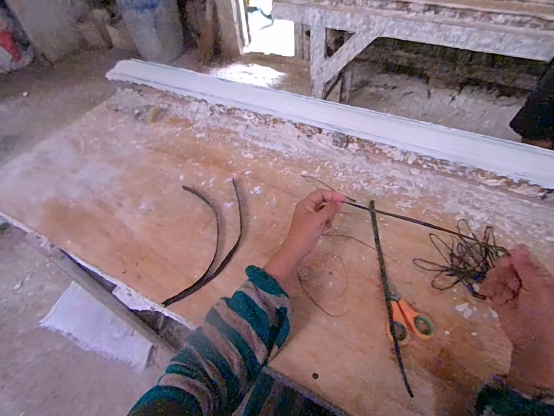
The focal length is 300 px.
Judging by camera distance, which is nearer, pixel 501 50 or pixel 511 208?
pixel 511 208

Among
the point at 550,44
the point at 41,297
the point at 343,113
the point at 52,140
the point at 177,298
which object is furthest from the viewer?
the point at 41,297

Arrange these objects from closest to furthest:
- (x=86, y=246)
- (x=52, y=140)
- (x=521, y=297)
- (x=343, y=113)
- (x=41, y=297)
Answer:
(x=521, y=297), (x=86, y=246), (x=343, y=113), (x=52, y=140), (x=41, y=297)

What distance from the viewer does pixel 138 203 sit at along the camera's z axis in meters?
0.626

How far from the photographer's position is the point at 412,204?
0.580m

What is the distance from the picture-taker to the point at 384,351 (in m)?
0.420

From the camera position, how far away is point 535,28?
1.063 meters

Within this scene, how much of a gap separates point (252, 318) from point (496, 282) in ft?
1.030

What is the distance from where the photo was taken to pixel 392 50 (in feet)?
7.837

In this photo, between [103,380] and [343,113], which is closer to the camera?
[343,113]

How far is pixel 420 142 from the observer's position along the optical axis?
2.022 feet

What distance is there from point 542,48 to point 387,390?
1.352 metres

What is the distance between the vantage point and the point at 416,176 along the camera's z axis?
24.72 inches

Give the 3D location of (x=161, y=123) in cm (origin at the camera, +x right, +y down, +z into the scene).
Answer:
(-31.0, -22.7, 80.1)

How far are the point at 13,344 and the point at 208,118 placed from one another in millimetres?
1338

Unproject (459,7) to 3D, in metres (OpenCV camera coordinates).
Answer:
(0.696, -0.765, 1.142)

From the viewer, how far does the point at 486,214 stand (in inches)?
22.07

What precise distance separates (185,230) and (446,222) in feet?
1.606

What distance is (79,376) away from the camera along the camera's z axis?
1.194 metres

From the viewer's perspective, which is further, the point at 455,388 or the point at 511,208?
the point at 511,208

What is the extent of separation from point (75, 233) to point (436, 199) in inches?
28.13

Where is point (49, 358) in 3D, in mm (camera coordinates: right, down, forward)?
(-941, 622, 1233)

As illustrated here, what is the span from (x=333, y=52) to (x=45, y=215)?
140.2 centimetres
